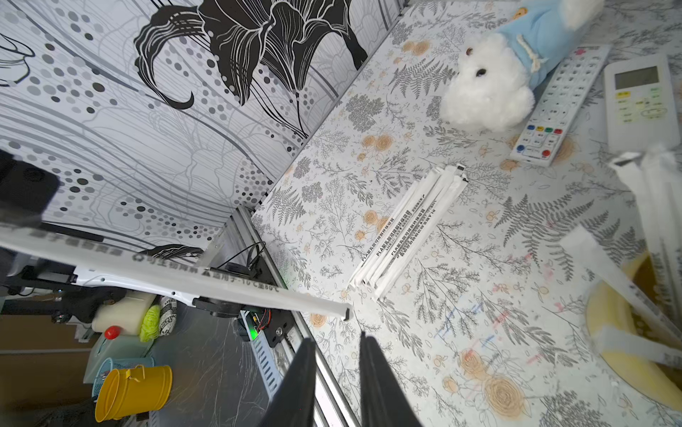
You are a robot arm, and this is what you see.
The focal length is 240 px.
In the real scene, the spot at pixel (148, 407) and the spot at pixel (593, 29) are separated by 112 cm, point to point.
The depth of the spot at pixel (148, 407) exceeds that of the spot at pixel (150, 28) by 13 cm.
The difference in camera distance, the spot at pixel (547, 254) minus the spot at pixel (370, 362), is 22 cm.
